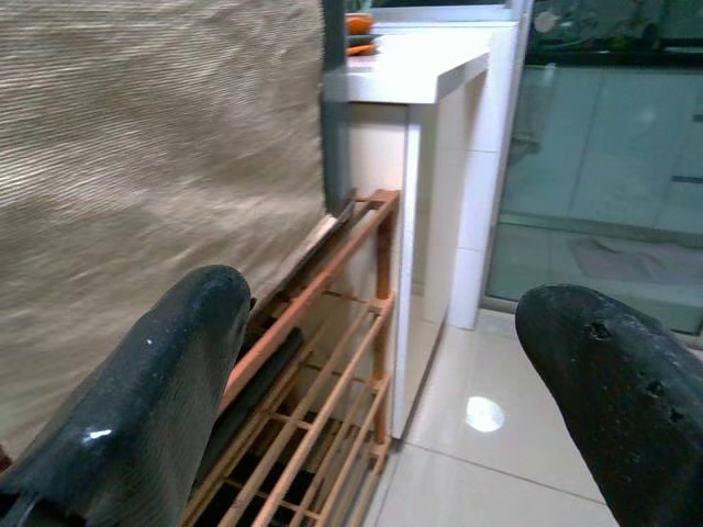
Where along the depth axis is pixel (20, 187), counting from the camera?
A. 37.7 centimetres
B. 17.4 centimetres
B
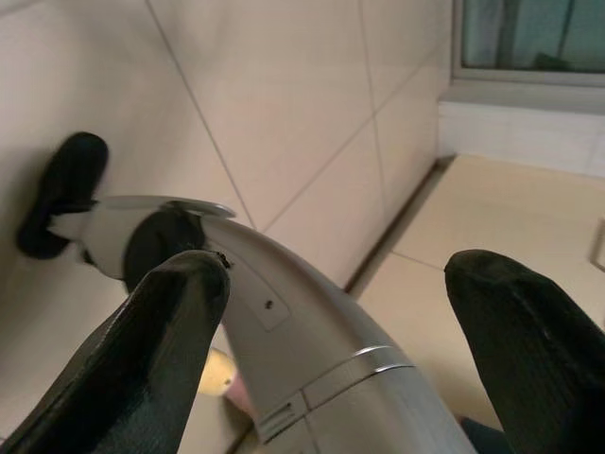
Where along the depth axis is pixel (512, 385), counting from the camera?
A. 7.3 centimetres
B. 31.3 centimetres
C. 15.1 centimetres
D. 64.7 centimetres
A
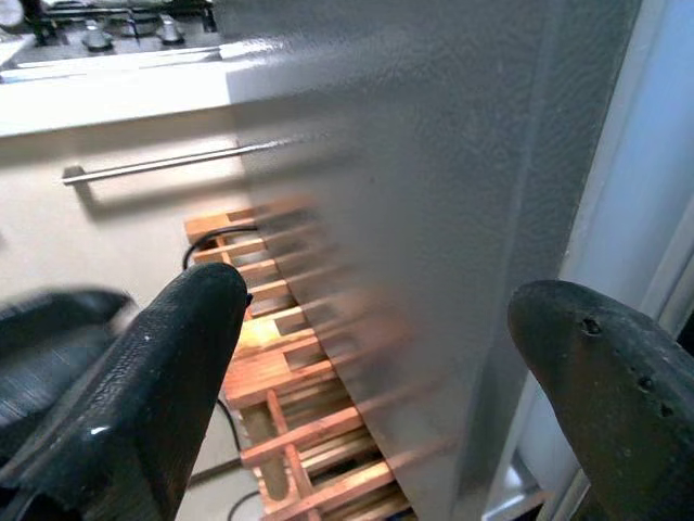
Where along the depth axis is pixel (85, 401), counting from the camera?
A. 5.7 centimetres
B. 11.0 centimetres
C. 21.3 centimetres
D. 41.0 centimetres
A
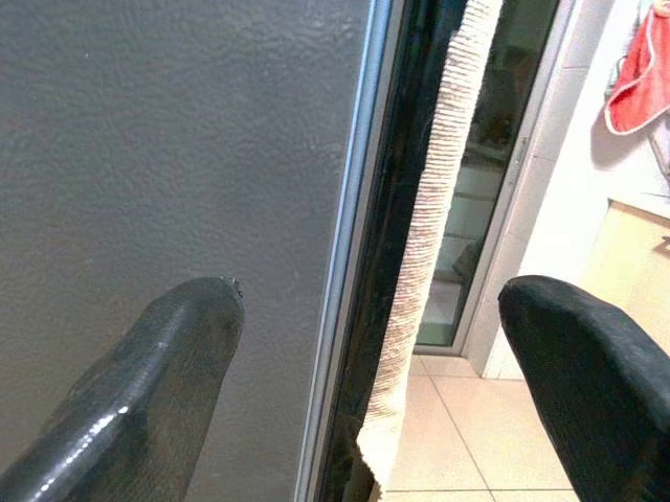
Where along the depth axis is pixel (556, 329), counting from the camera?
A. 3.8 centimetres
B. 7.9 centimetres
B
